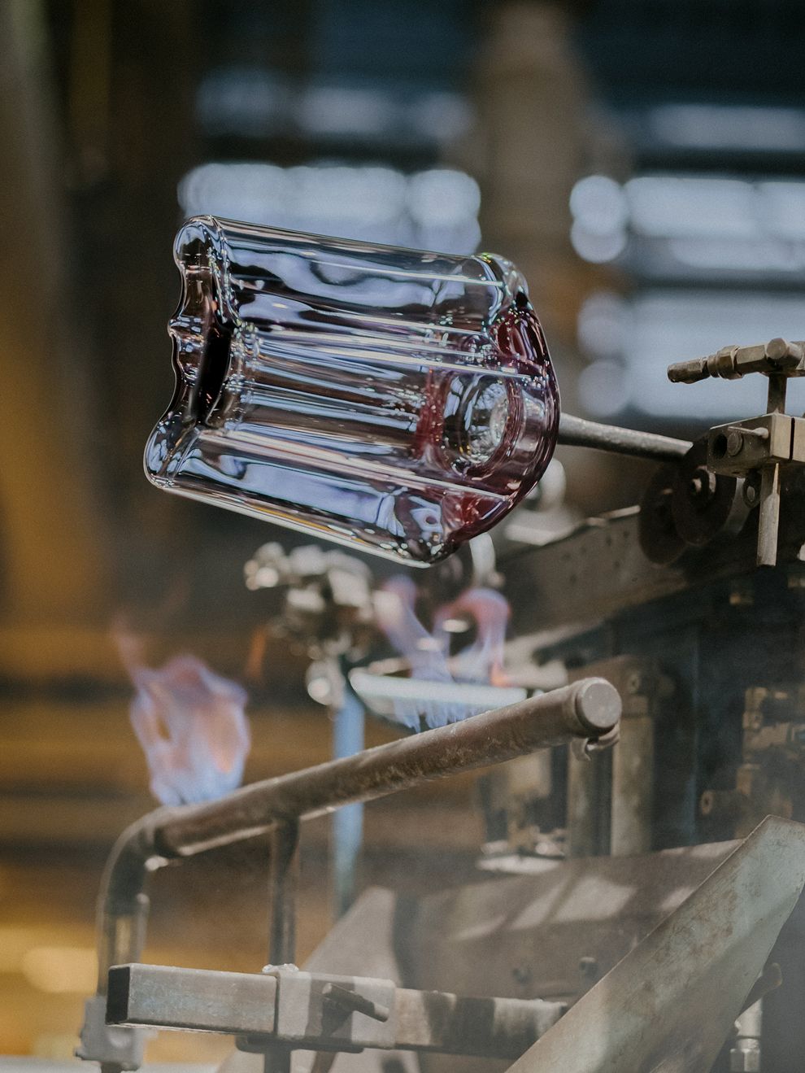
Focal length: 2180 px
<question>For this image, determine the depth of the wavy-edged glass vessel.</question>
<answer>1.26 m</answer>
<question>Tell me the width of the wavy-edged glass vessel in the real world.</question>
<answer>0.17 m</answer>
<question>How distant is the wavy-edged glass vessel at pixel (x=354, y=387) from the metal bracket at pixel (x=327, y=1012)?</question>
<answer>0.36 m</answer>
